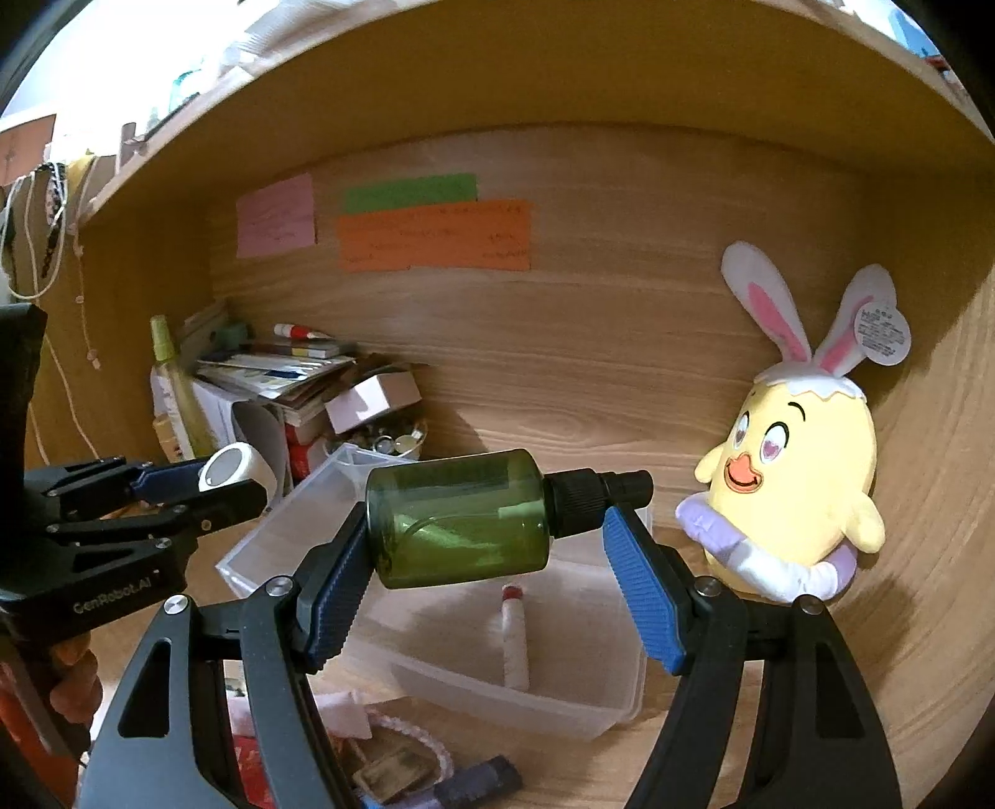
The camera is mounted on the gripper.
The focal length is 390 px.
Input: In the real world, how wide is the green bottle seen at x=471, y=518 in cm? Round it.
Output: 4 cm
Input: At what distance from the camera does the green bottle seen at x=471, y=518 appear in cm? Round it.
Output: 10 cm
